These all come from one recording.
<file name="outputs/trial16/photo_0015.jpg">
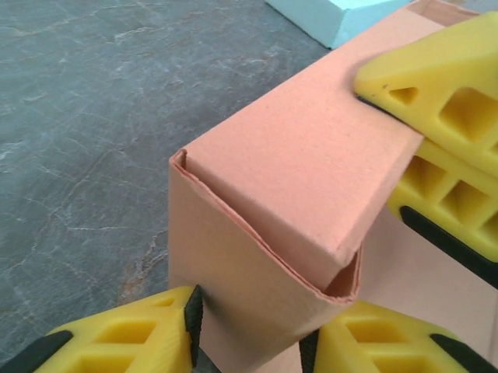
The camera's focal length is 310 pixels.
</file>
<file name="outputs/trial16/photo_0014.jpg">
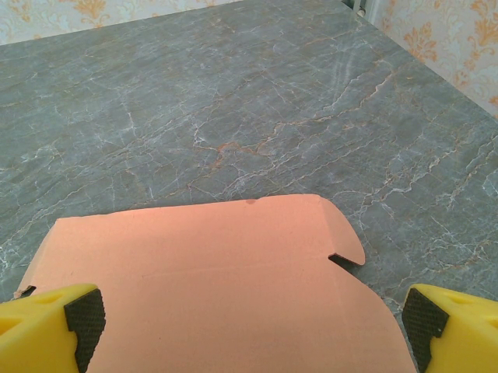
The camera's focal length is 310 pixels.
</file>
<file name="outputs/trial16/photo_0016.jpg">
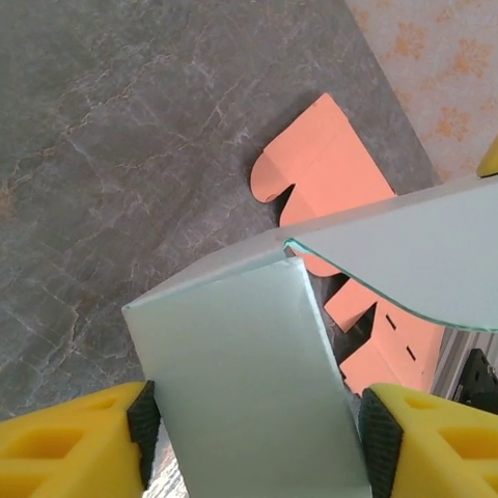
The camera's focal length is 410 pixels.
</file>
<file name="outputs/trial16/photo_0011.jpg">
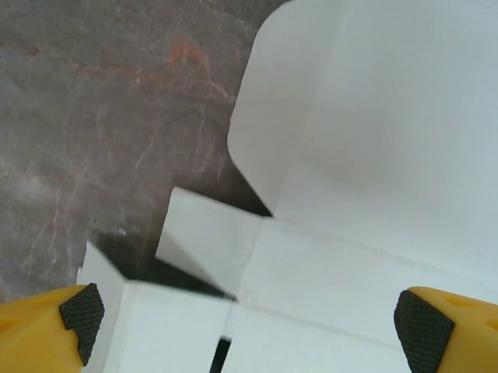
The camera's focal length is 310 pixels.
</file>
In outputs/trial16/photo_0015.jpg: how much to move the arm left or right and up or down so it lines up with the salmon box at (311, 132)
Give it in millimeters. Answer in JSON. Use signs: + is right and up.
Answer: {"right_mm": 14, "up_mm": 52}
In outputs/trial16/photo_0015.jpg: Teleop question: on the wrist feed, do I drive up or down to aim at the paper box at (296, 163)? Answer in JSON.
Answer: {"estimate": "up"}
